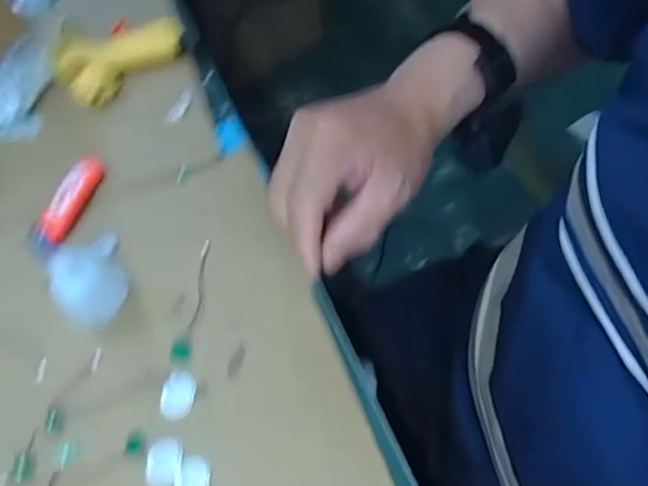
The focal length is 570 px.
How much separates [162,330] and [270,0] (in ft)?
4.115

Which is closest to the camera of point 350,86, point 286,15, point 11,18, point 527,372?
point 527,372

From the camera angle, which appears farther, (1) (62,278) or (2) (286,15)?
(2) (286,15)

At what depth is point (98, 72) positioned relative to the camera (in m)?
0.522

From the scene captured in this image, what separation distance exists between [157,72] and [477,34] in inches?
11.60

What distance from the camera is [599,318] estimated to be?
0.329m

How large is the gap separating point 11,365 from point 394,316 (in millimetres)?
342

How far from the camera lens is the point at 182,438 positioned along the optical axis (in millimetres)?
400

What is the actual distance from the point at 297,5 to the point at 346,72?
22.1 centimetres

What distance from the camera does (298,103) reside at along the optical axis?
156.7 centimetres

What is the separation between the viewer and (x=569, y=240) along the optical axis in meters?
0.343

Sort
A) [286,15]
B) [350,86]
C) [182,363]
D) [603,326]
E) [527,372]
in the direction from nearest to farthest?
1. [603,326]
2. [527,372]
3. [182,363]
4. [286,15]
5. [350,86]

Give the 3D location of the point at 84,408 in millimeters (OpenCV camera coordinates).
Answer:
(-168, 118, 419)

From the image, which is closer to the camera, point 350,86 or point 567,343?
point 567,343

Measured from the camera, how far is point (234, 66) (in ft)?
4.993

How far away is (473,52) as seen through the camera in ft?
1.247

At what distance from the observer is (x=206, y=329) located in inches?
17.09

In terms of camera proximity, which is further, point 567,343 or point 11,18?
point 11,18

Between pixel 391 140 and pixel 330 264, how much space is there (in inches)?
3.24

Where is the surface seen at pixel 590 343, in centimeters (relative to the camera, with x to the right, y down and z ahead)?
(16.7, 6.3, 33.6)

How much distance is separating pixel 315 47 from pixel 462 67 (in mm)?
1285

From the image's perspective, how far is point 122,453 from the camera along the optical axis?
401mm

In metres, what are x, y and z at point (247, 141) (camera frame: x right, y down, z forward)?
(-0.063, -0.085, 0.502)
